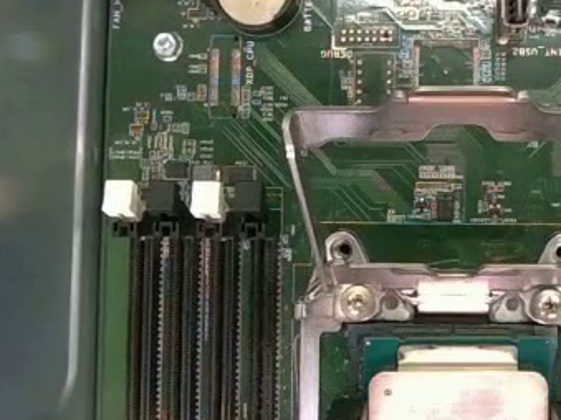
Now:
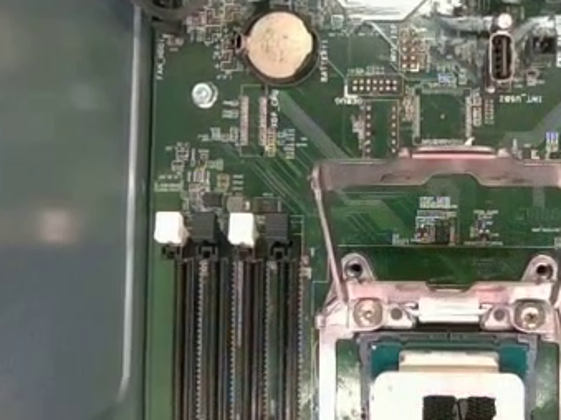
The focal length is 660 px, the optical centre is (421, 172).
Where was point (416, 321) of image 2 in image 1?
[414, 311]
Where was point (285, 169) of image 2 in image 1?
[262, 133]
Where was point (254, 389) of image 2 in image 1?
[223, 391]
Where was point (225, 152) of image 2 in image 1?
[192, 114]
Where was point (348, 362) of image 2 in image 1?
[334, 360]
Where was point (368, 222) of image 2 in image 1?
[359, 195]
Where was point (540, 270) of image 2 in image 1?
[560, 251]
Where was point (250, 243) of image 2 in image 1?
[217, 218]
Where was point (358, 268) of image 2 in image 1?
[346, 249]
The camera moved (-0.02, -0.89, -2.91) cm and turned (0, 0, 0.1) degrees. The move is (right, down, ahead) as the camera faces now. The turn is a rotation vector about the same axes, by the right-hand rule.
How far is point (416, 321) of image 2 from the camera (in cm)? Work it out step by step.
Same point in image 1: (414, 311)
Lens distortion: small
Corrected for the turn = (414, 311) rotated by (0, 0, -0.1) degrees = (414, 311)
Parallax in y = 311 - 321 = -10 px
Pixels from centre = 311 - 172 = 139 px
Depth = (focal length * move down - pixels from centre * move ahead) / parallax = (660 * (-0.89) - 139 * (-2.91)) / (-10) = (-587.4 - (-404.49)) / (-10) = -182.91 / (-10) = 18.3 cm
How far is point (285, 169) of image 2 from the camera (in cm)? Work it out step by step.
Same point in image 1: (262, 133)
Lens distortion: small
Corrected for the turn = (262, 133) rotated by (0, 0, -0.1) degrees = (262, 133)
Parallax in y = 133 - 169 = -36 px
Pixels from centre = 133 - 172 = -39 px
Depth = (focal length * move down - pixels from centre * move ahead) / parallax = (660 * (-0.89) - (-39) * (-2.91)) / (-36) = (-587.4 - 113.49) / (-36) = -700.89 / (-36) = 19.5 cm
